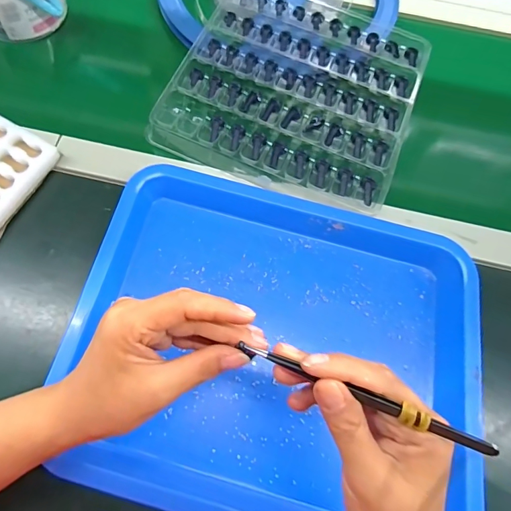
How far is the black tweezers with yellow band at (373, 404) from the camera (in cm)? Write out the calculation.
Edges: (244, 347), (495, 456)
Actual size ≈ 14.8 cm
Size in the image = √((495 − 244)² + (456 − 347)²) = 274 px
Focal length ≈ 410 px
Depth = focal length × actual size ÷ size in the image = 410 × 14.8 ÷ 274 = 22.1 cm
